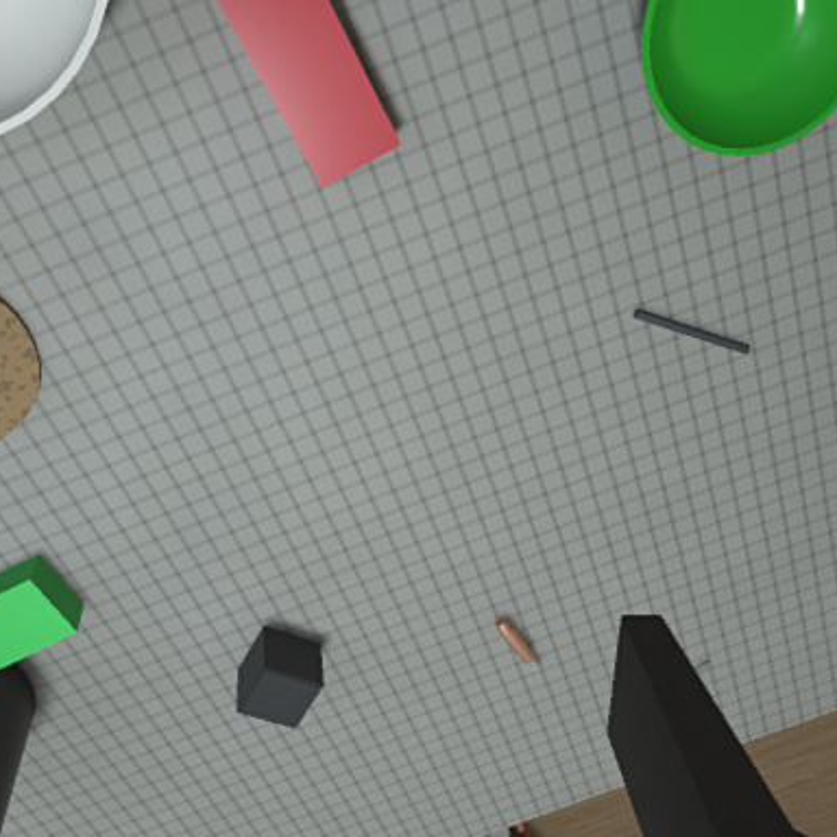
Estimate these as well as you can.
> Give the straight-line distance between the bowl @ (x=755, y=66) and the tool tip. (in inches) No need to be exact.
~14 inches
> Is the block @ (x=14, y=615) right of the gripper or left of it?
left
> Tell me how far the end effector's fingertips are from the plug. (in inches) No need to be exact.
~16 inches
